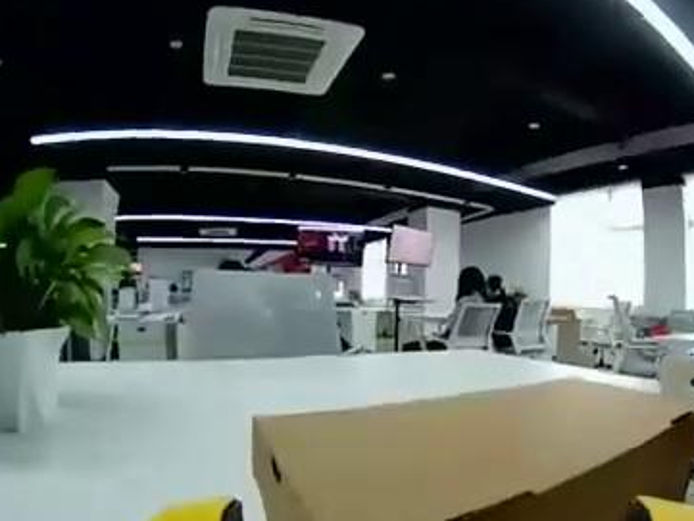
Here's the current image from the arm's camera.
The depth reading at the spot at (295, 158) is 5.03 m.
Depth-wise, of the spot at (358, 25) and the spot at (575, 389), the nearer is the spot at (575, 389).
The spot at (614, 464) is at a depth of 0.14 m.
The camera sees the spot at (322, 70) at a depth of 2.66 m.
